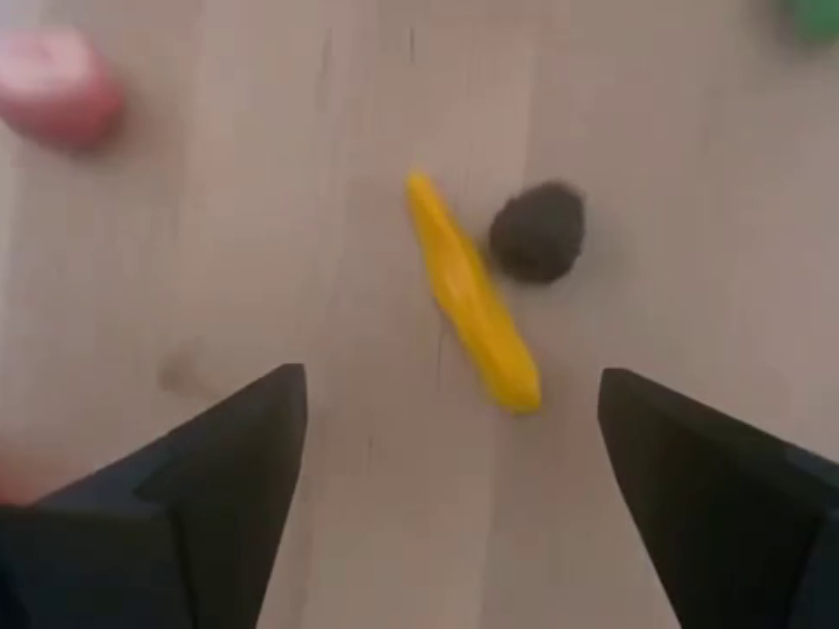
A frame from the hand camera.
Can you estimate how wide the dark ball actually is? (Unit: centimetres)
2.3 cm
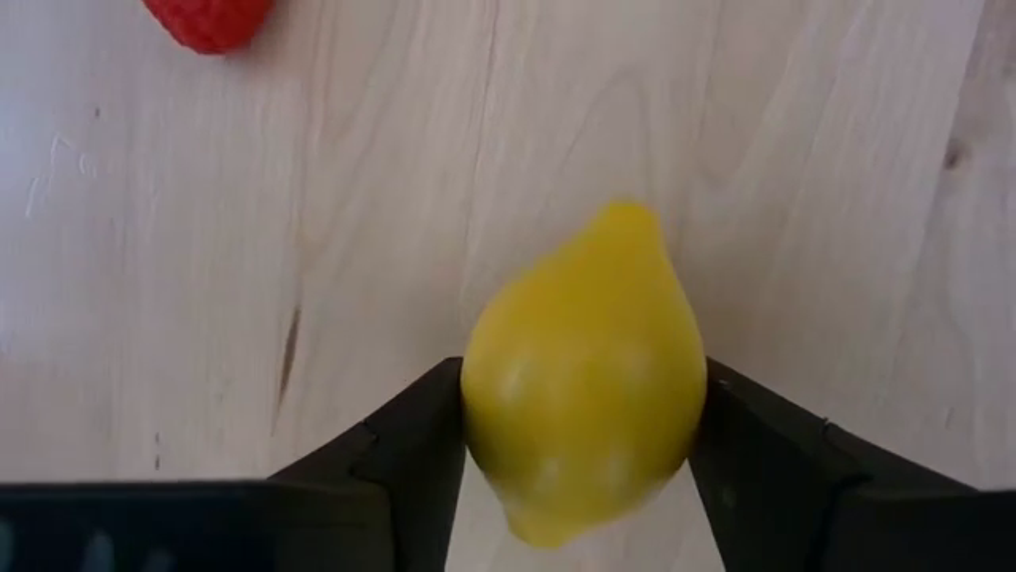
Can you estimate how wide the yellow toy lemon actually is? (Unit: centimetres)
4.1 cm
